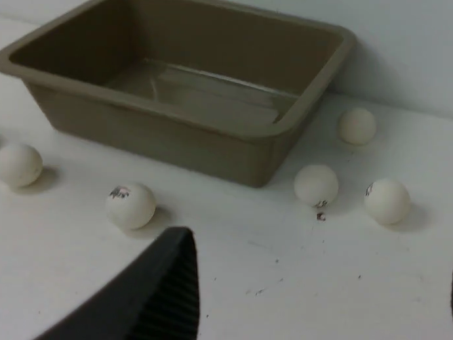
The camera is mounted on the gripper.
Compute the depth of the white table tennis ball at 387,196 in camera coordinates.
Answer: The camera is separated from the white table tennis ball at 387,196 by 0.509 m.
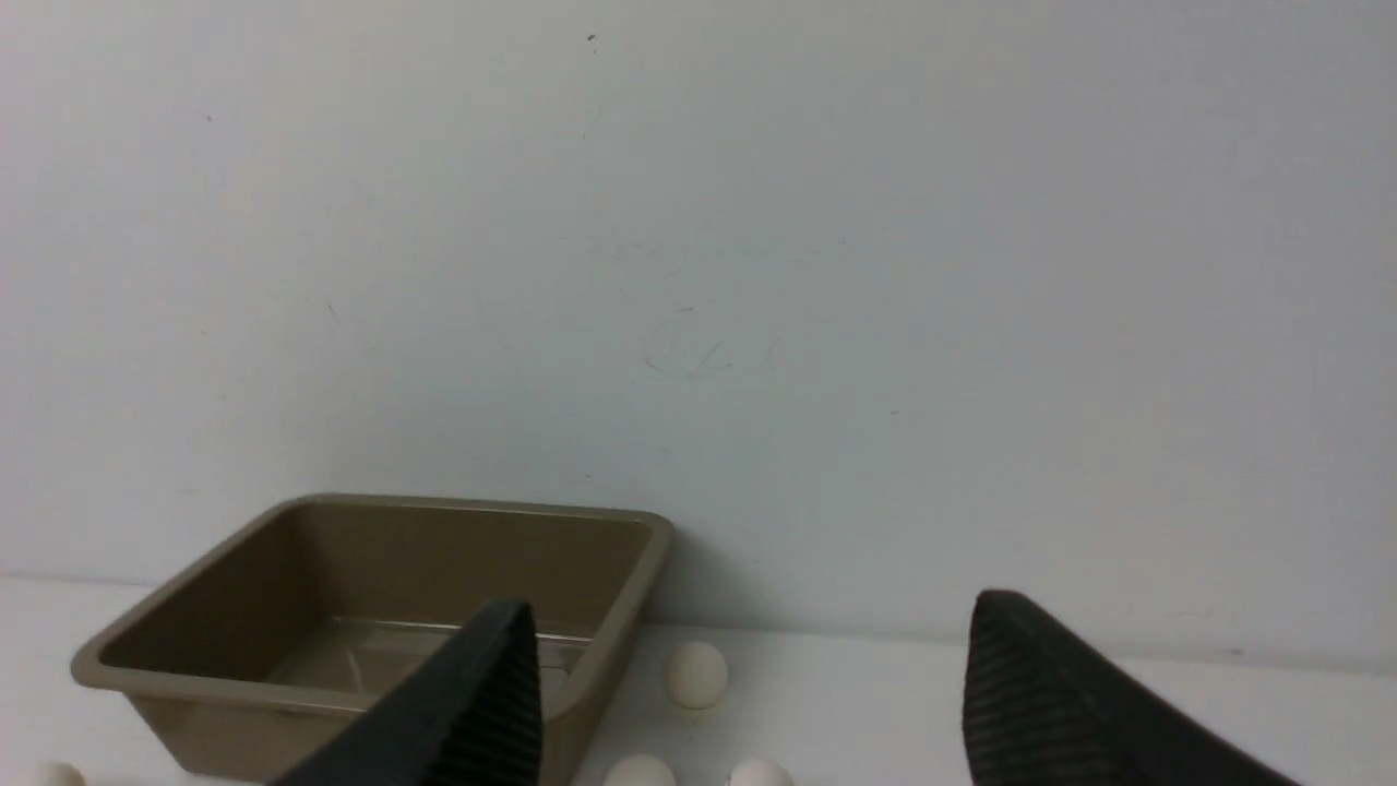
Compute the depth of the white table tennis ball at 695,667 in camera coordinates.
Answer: The camera is separated from the white table tennis ball at 695,667 by 0.617 m.
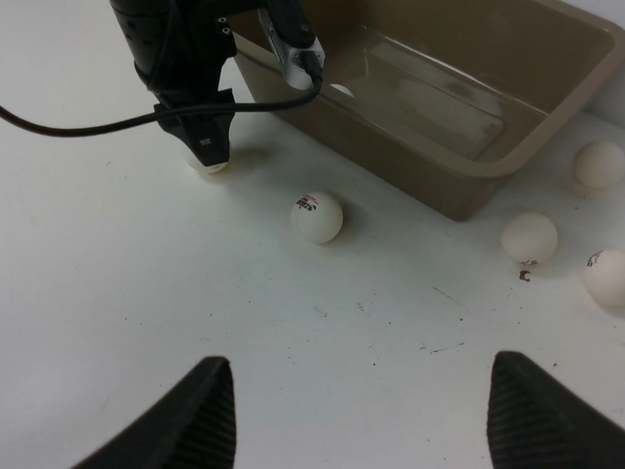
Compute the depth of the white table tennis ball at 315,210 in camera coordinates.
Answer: The camera is separated from the white table tennis ball at 315,210 by 0.435 m.
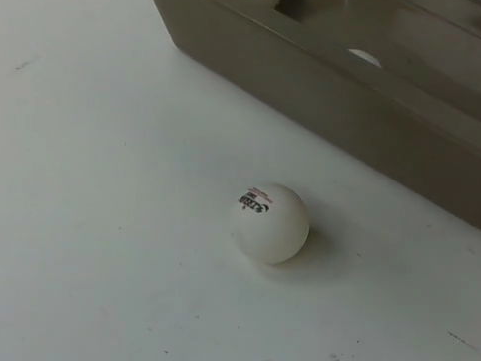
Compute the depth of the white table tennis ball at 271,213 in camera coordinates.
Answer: The camera is separated from the white table tennis ball at 271,213 by 0.434 m.
